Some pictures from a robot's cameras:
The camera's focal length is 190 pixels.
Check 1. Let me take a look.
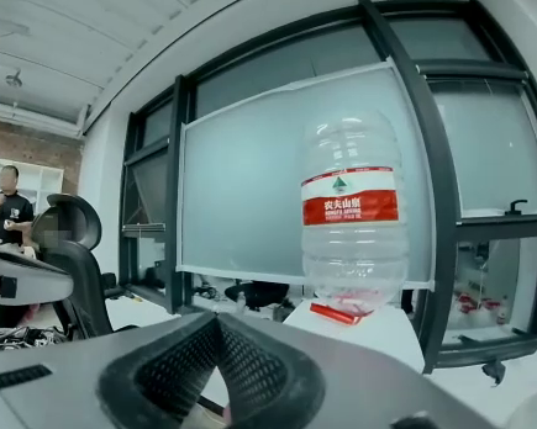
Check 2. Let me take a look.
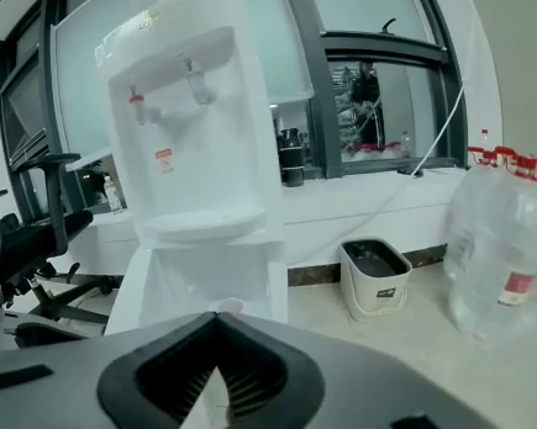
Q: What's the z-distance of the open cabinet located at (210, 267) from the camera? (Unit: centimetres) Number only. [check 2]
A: 44.9
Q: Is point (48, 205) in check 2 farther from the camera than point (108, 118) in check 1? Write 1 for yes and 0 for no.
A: 0
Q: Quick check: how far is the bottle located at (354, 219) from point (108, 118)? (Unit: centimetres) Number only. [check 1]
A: 252.8
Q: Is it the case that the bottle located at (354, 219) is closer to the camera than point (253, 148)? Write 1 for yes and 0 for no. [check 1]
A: 1
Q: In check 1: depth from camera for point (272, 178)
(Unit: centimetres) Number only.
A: 109.8
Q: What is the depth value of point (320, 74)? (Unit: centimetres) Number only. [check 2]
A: 73.2
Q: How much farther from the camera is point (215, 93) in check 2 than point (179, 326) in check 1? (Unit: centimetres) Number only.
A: 17.5
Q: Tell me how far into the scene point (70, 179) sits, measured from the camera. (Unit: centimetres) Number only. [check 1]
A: 169.4
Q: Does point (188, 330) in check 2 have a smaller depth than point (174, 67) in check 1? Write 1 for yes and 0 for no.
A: 1
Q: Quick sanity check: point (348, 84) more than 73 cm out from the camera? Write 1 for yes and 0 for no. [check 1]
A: 1
